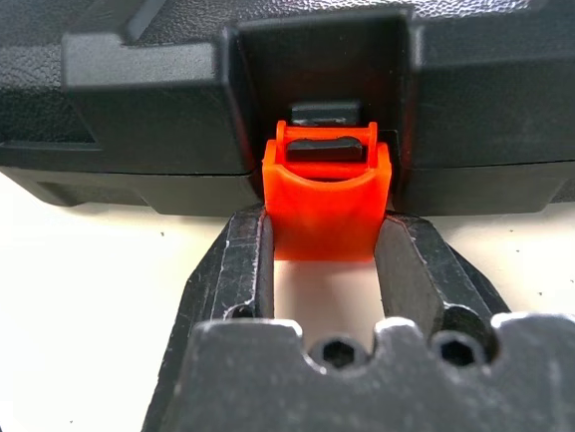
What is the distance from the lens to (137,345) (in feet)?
0.348

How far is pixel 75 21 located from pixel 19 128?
0.031 meters

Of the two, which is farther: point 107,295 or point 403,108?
point 107,295

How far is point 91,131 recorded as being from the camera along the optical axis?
0.093 m

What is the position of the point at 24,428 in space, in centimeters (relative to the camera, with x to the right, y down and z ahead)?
(-6.6, 5.3, 10.0)

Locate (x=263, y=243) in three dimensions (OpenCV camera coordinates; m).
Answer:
(-0.005, 0.006, 0.083)

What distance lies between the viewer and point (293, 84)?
8.6 cm

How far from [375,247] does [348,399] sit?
5.7 cm

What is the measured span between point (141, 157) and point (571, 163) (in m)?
0.099

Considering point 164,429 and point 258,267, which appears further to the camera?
point 258,267

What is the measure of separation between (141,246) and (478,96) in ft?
0.329

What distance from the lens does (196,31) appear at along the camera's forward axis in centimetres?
8.0

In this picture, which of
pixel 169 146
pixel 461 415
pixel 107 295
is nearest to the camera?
pixel 461 415

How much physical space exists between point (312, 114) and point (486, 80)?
0.035 meters

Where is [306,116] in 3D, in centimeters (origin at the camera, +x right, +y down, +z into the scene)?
(0.4, -2.2, 8.8)

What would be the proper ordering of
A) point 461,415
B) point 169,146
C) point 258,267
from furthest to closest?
point 169,146, point 258,267, point 461,415

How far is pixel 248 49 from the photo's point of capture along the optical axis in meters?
0.081

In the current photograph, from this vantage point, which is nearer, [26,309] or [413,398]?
[413,398]

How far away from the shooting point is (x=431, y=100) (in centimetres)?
7.7

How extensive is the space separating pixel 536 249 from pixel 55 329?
138 mm

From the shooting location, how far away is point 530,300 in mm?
101

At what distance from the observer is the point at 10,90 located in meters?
0.091

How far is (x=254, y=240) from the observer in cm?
8.1
